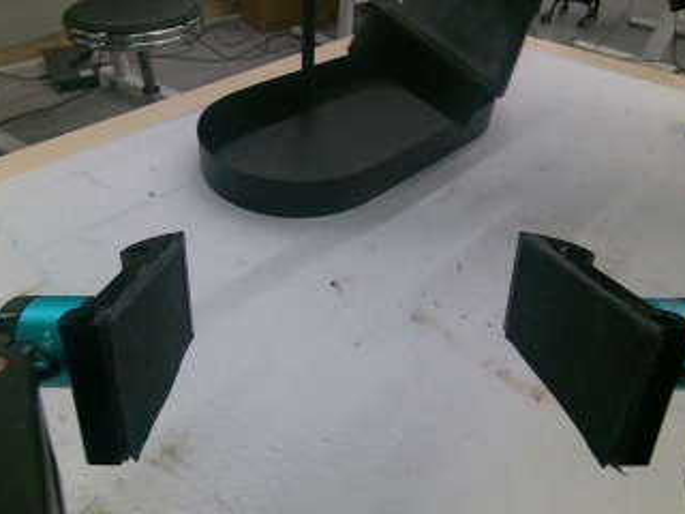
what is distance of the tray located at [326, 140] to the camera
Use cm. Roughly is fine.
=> 40 centimetres, roughly.
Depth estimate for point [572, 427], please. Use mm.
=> 220 millimetres or so.
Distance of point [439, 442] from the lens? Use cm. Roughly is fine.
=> Approximately 21 centimetres.
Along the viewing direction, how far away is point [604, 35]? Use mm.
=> 2579 millimetres or so.
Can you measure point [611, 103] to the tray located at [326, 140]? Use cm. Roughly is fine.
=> Roughly 32 centimetres in a straight line.
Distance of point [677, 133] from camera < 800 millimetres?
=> Yes
